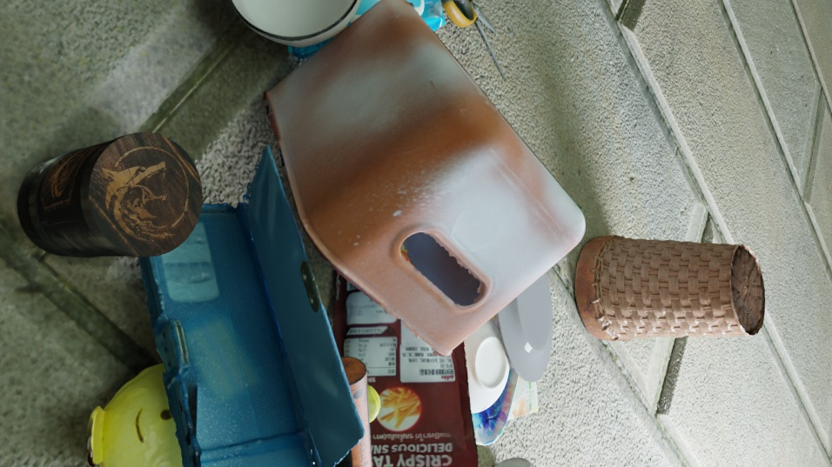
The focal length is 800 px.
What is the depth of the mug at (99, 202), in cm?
55.5
